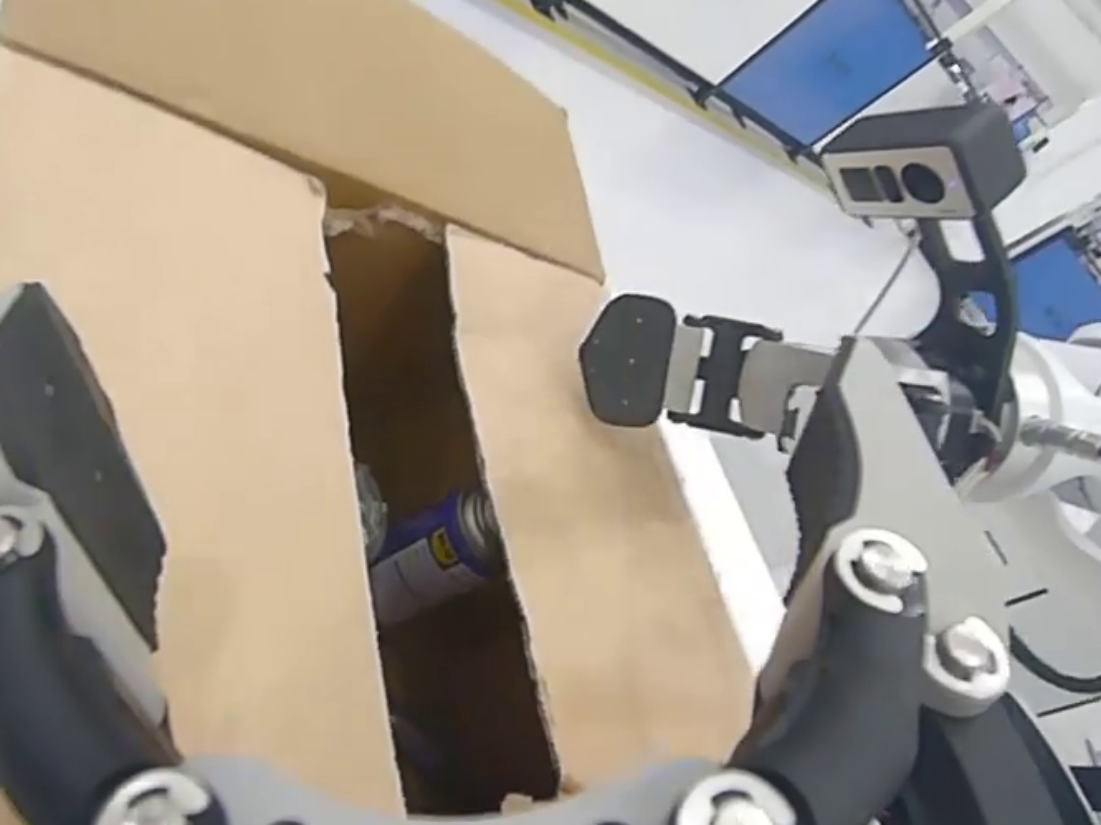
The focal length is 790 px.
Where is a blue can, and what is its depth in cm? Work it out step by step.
Pixel: (442, 551)
Endpoints: (412, 516), (449, 595)
Apparent size = sqrt((449 - 412)^2 + (595 - 516)^2) = 87 px
Actual size: about 3.9 cm
Distance = focal length * actual size / apparent size = 790 * 3.9 / 87 = 35.4 cm
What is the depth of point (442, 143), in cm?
37.4
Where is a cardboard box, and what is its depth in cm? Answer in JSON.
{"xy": [309, 230], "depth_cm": 28.6}
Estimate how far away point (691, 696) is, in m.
0.307
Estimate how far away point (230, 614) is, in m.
0.196
